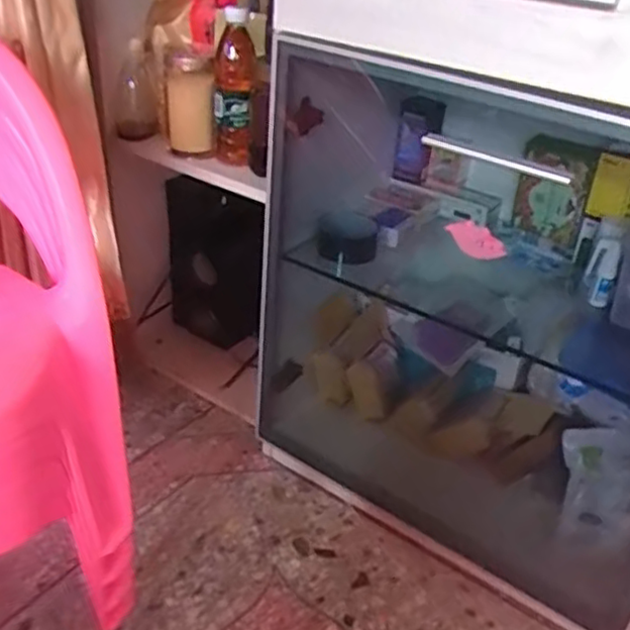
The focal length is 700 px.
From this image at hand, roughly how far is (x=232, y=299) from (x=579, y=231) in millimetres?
649

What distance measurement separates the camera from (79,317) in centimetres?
72.7

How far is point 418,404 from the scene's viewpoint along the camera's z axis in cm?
108.4

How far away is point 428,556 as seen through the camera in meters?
1.001

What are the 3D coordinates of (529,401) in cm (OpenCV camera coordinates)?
(30.9, 12.4, 100.3)

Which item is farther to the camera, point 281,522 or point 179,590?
point 281,522

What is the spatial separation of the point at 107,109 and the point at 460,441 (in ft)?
2.447

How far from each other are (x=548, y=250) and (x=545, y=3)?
40.7 centimetres

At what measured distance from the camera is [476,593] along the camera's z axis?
0.949m

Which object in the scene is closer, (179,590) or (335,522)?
(179,590)

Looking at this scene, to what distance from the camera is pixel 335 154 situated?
1097 millimetres

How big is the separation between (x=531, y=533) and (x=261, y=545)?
1.229 feet

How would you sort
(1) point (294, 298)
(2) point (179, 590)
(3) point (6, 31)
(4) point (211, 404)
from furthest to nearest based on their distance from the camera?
(4) point (211, 404) > (1) point (294, 298) > (2) point (179, 590) > (3) point (6, 31)

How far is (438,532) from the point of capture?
102.8 centimetres

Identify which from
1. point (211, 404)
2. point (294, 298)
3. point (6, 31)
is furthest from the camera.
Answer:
point (211, 404)

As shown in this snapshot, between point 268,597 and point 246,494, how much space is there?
0.179 metres

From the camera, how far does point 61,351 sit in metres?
0.700

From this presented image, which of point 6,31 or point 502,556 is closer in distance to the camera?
point 6,31

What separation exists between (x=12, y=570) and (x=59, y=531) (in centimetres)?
7.2

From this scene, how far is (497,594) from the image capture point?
0.950m

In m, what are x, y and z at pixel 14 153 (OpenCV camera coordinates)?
(-0.354, -0.190, 0.823)

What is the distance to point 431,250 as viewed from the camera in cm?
120.9

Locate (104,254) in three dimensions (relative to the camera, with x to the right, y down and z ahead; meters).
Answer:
(-0.303, -0.087, 1.006)
